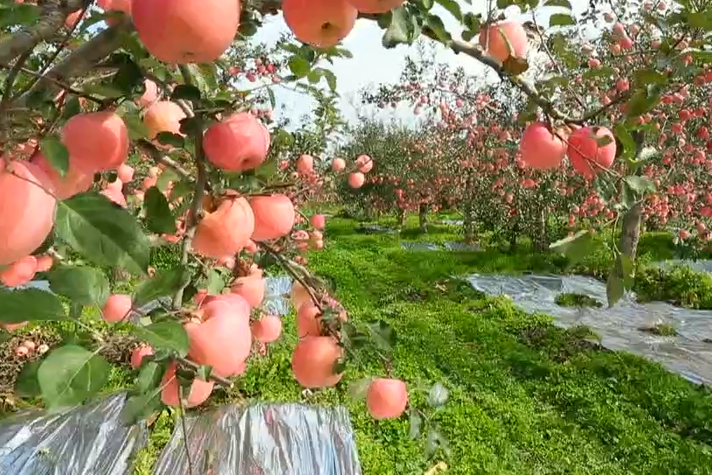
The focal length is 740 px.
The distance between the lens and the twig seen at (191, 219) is 70.0 cm.
